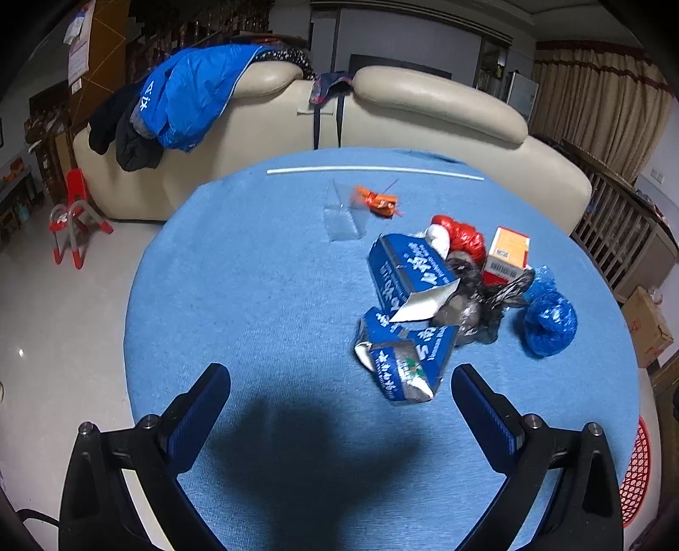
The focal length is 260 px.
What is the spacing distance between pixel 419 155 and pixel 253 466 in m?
0.753

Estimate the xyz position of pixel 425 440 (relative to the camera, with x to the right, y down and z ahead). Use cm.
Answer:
(6.7, 11.6, 16.9)

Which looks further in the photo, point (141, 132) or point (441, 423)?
point (141, 132)

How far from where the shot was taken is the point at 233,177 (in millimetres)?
443

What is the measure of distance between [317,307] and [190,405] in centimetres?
18.2

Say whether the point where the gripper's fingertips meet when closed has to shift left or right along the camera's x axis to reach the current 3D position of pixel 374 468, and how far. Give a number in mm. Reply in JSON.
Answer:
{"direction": "right", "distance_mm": 25}

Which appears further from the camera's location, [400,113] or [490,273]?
[400,113]

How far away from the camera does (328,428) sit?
173mm

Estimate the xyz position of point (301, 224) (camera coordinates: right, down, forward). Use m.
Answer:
(-0.051, -0.091, 0.346)

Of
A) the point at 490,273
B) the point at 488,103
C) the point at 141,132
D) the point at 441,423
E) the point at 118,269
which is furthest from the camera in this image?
the point at 118,269

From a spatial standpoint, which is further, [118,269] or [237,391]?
[118,269]

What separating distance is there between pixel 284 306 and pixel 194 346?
0.095 meters

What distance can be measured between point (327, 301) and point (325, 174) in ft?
1.051

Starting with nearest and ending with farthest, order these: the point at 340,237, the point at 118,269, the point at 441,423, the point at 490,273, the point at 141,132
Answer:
the point at 441,423, the point at 490,273, the point at 340,237, the point at 141,132, the point at 118,269

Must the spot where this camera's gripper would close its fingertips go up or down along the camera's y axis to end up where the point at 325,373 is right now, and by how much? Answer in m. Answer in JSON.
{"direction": "down", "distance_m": 0.032}

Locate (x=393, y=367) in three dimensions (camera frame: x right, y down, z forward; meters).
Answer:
(0.041, 0.058, 0.187)

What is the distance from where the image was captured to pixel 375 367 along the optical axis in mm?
193

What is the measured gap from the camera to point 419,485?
144 mm

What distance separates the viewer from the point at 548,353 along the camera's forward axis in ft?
0.682

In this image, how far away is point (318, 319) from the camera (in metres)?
0.240

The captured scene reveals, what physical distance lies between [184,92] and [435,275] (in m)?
0.793

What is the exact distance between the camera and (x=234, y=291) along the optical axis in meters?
0.252

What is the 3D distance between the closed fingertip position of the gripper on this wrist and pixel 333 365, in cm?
8.4

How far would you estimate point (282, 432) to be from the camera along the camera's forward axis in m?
0.167

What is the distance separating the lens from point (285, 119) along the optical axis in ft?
2.145

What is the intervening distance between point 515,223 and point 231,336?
0.551m

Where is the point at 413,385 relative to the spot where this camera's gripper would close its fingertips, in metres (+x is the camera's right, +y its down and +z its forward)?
(0.055, 0.035, 0.048)
